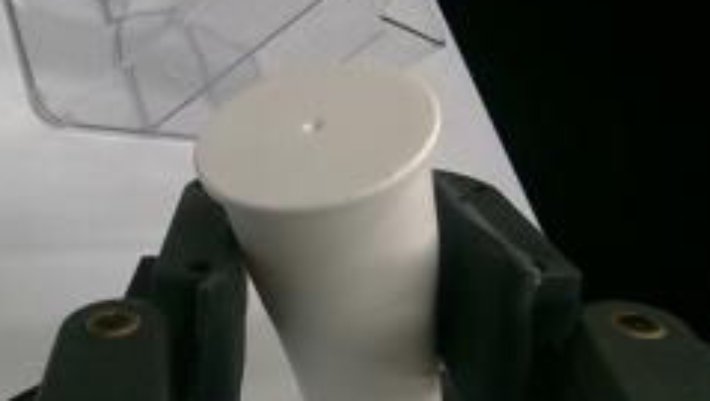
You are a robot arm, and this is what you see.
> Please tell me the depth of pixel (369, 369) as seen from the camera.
Its depth is about 0.091 m.
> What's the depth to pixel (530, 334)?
Estimated at 0.079 m.
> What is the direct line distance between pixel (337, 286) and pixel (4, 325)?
About 0.115 m apart.
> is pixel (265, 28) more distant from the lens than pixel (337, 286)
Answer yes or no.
yes
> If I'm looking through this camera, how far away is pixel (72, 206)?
Approximately 0.188 m.
